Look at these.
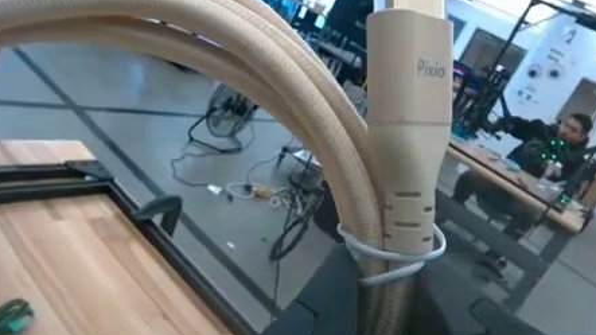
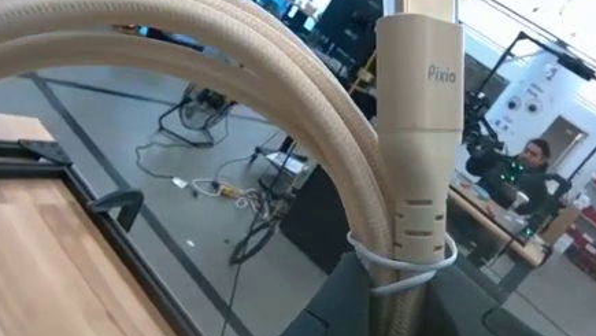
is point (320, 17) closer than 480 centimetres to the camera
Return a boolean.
True
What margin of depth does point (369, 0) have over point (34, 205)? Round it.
Roughly 222 centimetres farther from the camera.
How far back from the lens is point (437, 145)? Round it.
The camera is 9 centimetres from point (437, 145).
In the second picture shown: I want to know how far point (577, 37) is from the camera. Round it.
Looks like 438 centimetres.
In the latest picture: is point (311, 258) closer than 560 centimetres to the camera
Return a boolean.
True
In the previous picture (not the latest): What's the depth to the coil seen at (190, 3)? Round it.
Close to 9 centimetres.
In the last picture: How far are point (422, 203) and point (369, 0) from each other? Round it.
Roughly 306 centimetres in a straight line.
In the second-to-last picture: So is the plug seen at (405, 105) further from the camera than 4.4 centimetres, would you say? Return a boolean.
True
